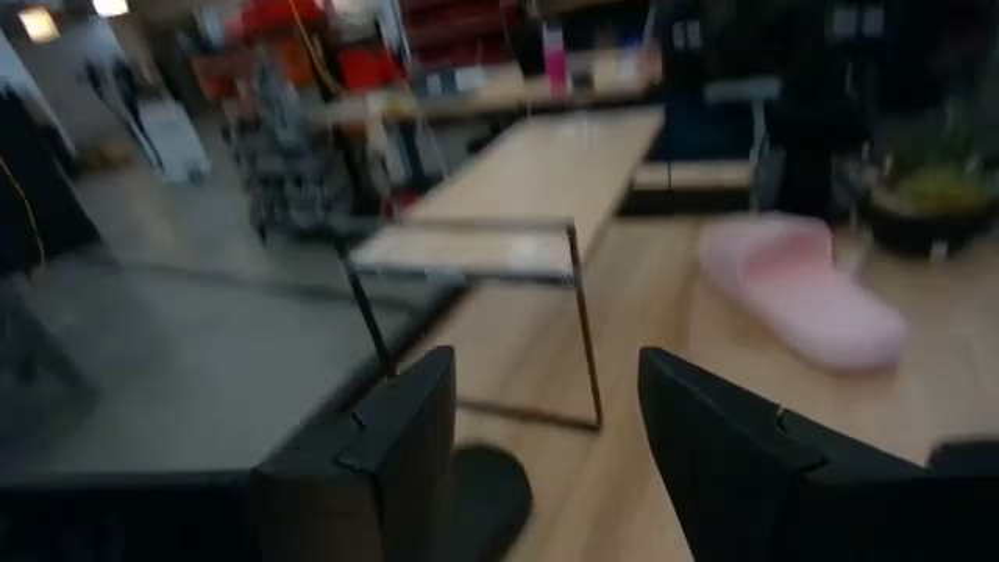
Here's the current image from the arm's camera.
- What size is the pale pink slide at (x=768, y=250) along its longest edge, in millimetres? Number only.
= 213
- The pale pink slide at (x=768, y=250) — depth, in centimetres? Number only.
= 49.6
